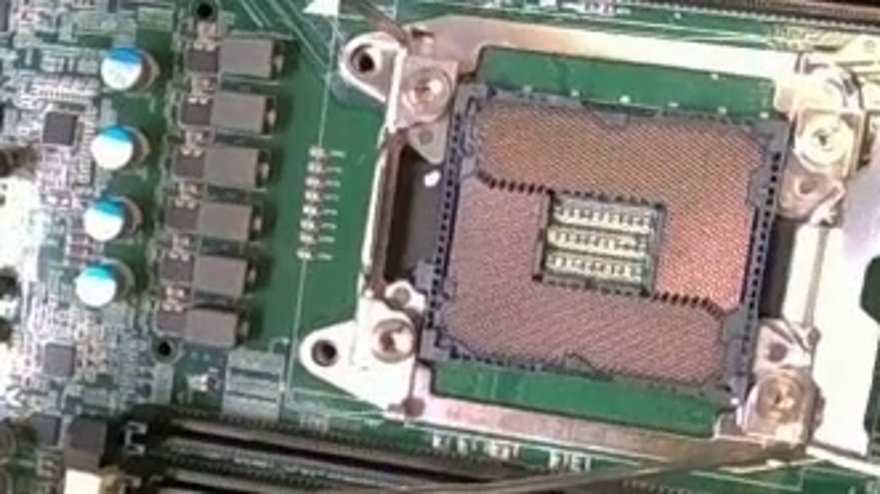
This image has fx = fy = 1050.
Query: Looking at the picture, what's the actual width of the CPU socket at pixel (604,269)? Answer in a sentence.
Result: In reality, the CPU socket at pixel (604,269) is 8.6 centimeters wide.
Query: Tell me how far it is between the CPU socket at pixel (604,269) and the motherboard at pixel (599,158). Answer in a sentence.
Result: The distance from the CPU socket at pixel (604,269) to the motherboard at pixel (599,158) is 2.1 centimeters.
